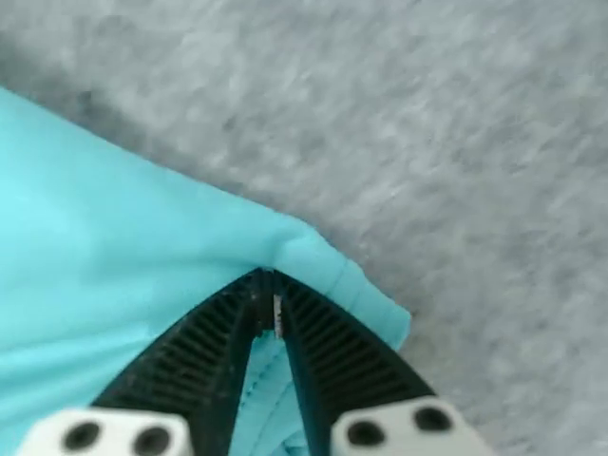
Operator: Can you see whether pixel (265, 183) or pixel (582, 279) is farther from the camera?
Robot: pixel (582, 279)
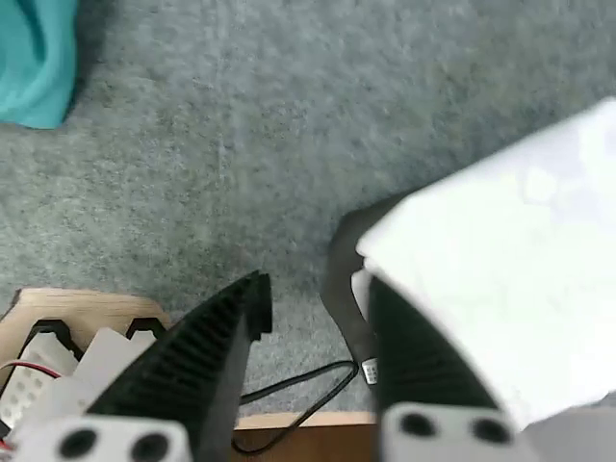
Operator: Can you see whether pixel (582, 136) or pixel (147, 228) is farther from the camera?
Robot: pixel (147, 228)
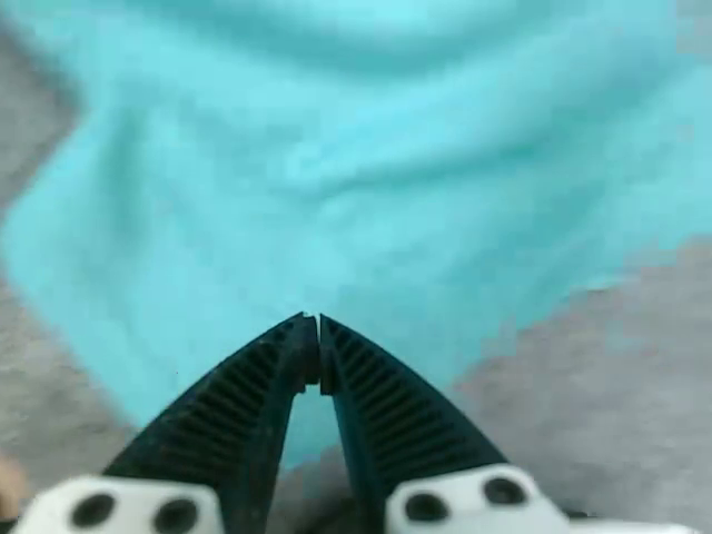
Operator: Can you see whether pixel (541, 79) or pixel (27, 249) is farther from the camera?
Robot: pixel (541, 79)
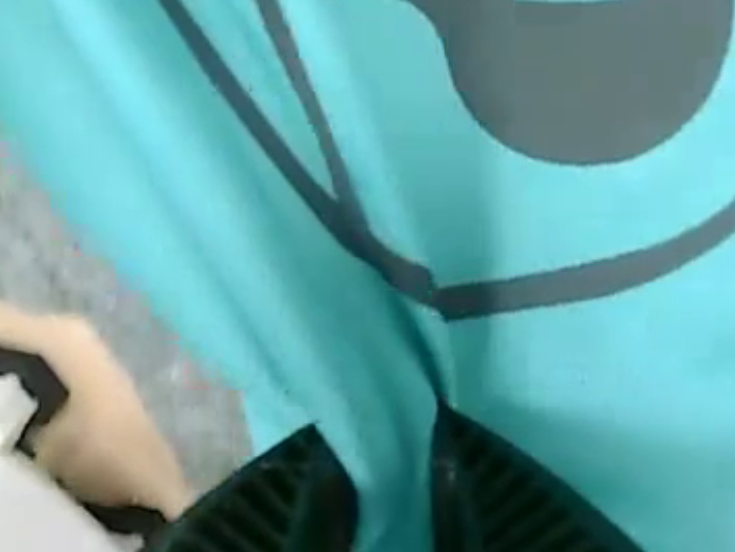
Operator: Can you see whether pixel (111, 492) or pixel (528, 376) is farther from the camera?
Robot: pixel (111, 492)
